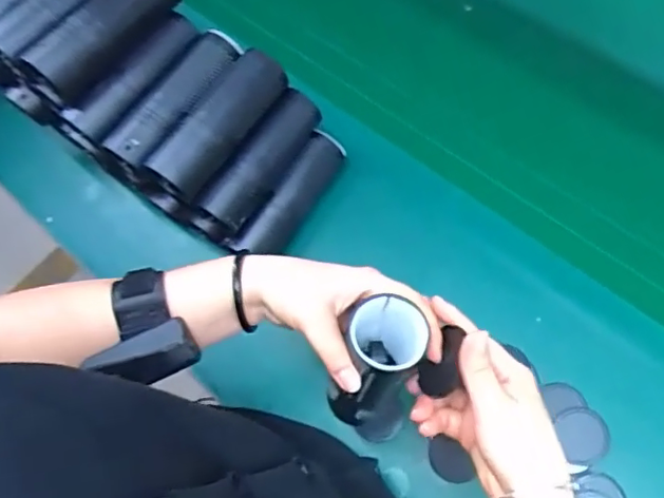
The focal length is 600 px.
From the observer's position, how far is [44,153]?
2.770ft

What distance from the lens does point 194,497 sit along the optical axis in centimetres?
25.2

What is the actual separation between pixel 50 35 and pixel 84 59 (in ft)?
0.114

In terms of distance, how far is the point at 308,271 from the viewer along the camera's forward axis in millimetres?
430

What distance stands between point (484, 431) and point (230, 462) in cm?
15.4

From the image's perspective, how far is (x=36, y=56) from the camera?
0.589 metres

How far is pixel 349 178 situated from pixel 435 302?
0.302 metres

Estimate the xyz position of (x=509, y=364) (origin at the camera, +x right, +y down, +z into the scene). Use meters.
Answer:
(0.118, 0.077, 0.387)

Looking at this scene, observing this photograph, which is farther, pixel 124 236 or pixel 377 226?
pixel 124 236

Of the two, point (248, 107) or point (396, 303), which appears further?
point (248, 107)

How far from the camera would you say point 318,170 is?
68.2 centimetres

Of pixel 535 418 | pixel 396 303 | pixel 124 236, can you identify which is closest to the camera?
pixel 535 418

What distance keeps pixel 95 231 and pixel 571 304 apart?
0.582m

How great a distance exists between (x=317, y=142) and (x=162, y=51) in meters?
0.185

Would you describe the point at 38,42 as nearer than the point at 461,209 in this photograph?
Yes

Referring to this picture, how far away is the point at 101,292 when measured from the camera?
438 millimetres

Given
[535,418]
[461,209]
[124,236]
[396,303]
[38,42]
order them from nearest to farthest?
1. [535,418]
2. [396,303]
3. [38,42]
4. [461,209]
5. [124,236]

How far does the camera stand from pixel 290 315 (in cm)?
41.7

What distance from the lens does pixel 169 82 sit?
614 mm

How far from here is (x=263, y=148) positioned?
2.067 feet

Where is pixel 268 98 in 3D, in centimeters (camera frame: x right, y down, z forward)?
(-6.4, -15.5, 62.7)

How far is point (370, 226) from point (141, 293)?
11.95 inches

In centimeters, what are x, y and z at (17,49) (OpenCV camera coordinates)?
(-29.8, -19.1, 60.5)
